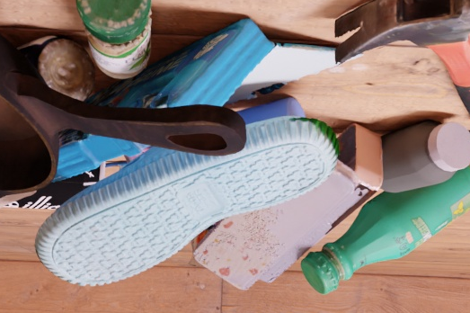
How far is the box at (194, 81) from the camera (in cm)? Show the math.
Edge pixels: (54, 177), (335, 49)
Real span across the line of sight ≈ 23.6 cm
Span in pixels = √((335 − 54)² + (177 − 49)²) = 309 px
Focal length ≈ 820 px
Depth = focal length × real span / span in pixels = 820 × 23.6 / 309 = 62.6 cm
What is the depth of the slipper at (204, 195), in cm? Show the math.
Edge pixels: (41, 262), (326, 124)
Real span across the line of sight ≈ 26.6 cm
Span in pixels = √((326 − 41)² + (262 − 124)²) = 317 px
Depth = focal length × real span / span in pixels = 820 × 26.6 / 317 = 68.8 cm
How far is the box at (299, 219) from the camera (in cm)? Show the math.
Edge pixels: (202, 266), (380, 135)
Real span across the line of sight ≈ 22.3 cm
Span in pixels = √((380 − 202)² + (266 − 135)²) = 221 px
Depth = focal length × real span / span in pixels = 820 × 22.3 / 221 = 82.7 cm
